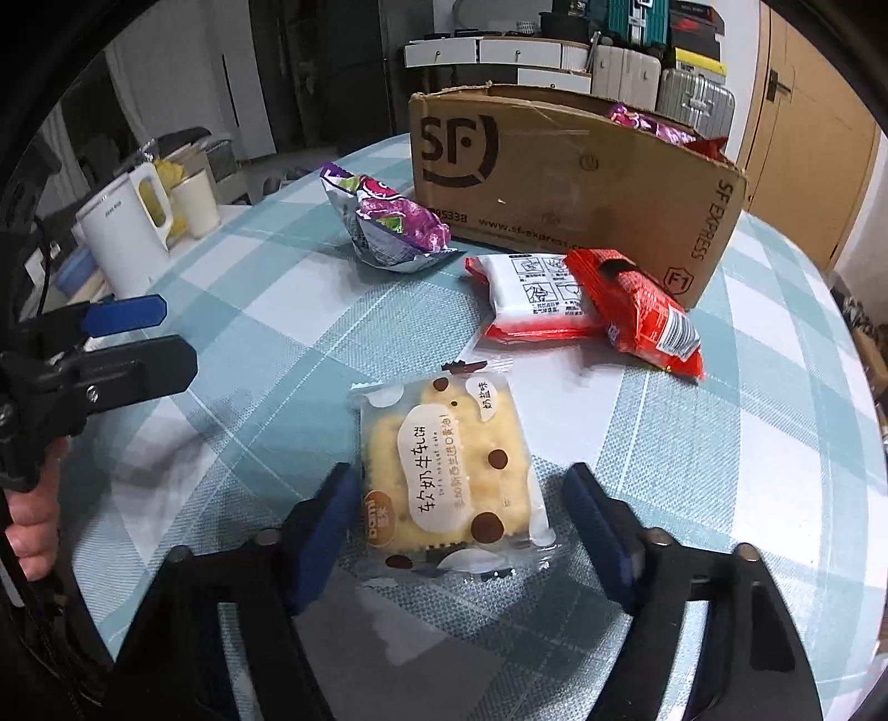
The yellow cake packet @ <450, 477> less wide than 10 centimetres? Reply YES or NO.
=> YES.
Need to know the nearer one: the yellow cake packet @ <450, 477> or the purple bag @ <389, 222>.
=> The yellow cake packet.
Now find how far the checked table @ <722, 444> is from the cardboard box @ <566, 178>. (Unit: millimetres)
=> 176 millimetres.
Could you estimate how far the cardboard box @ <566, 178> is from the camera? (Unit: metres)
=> 0.170 metres.
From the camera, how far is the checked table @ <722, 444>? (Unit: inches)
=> 5.6 inches.
